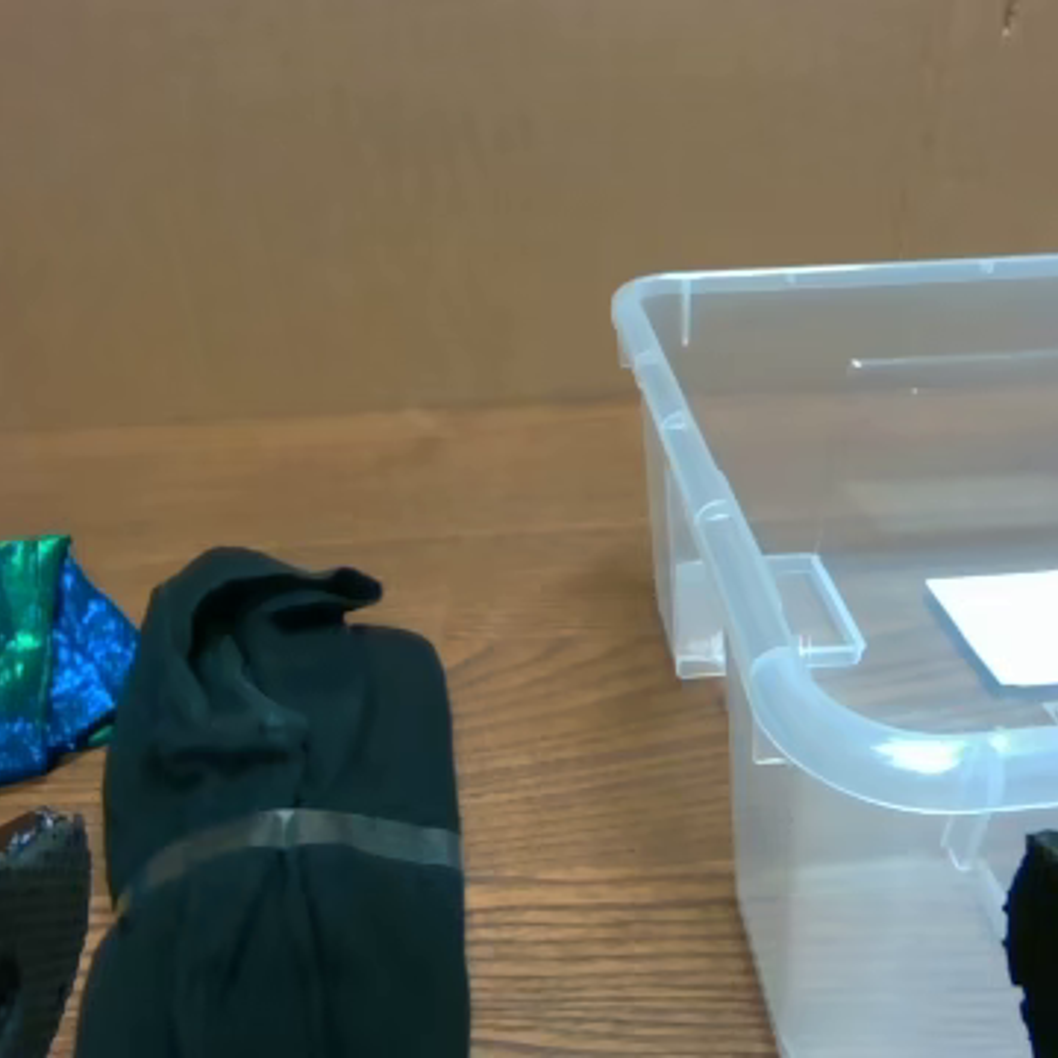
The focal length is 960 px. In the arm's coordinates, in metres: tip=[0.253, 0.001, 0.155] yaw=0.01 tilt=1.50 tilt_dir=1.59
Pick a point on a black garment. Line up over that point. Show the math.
Black garment: pixel (283, 950)
Going straight down, the gripper lands: below the image
Error right in the image ≈ -0.072 m
Error up in the image ≈ 0.095 m
Image right, in the arm's axes = (cos(yaw), sin(yaw)) = (cos(0.01), sin(0.01)) = (1.000, 0.010)
Image up, in the arm's axes = (-sin(yaw), cos(yaw)) = (-0.010, 1.000)
Move = error right × image right + error up × image up = -0.072 × (1.000, 0.010) + 0.095 × (-0.010, 1.000) = (-0.073, 0.094) m
New position = tip + move = (0.253, 0.001) + (-0.073, 0.094) = (0.180, 0.095) m
Distance to move = √((-0.073)² + 0.094²) = 0.119 m
Lined up to begin with (within 0.02 m)? 0.119 ≥ 0.02, so no
